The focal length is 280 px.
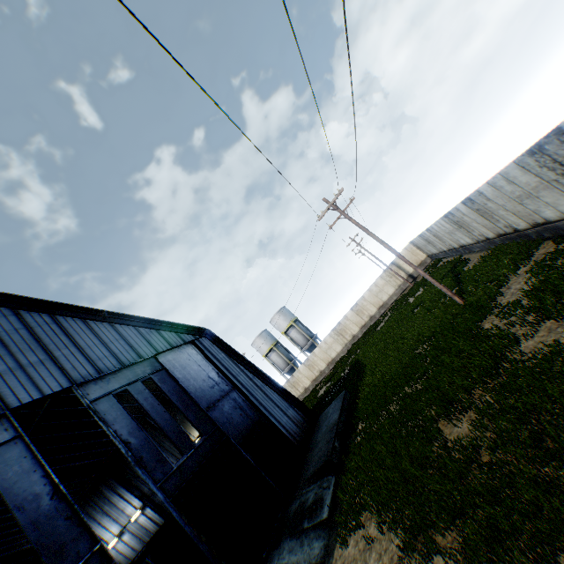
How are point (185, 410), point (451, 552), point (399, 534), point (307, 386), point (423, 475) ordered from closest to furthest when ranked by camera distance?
point (451, 552) < point (399, 534) < point (423, 475) < point (185, 410) < point (307, 386)

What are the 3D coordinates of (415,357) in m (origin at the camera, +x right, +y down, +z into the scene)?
(7.36, 4.16, 15.55)

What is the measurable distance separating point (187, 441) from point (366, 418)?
914 cm

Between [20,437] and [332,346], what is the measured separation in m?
35.8

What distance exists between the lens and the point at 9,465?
8773 millimetres

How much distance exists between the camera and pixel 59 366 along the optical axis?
12523mm

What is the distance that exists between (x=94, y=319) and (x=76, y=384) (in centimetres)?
474

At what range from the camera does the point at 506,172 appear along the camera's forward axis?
10562mm

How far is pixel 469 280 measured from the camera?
56.4 ft

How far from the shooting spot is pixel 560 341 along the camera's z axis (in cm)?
761

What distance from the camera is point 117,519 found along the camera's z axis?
26859 mm

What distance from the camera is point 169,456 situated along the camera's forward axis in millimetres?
24734

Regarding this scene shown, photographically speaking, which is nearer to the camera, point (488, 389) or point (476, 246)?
point (488, 389)

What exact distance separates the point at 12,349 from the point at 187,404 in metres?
7.96

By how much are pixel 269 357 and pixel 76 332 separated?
39095mm

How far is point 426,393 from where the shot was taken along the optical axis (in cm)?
1112

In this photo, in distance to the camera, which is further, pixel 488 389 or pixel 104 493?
pixel 104 493

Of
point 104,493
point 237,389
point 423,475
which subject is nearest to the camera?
point 423,475

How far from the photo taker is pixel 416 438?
31.3 feet

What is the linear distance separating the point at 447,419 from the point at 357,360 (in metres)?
18.9

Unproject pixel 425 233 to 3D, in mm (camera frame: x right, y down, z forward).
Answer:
(13854, -4646, 27281)

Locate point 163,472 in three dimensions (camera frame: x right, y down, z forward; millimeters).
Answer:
(-4837, 7786, 11508)

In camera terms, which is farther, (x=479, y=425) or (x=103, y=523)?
(x=103, y=523)
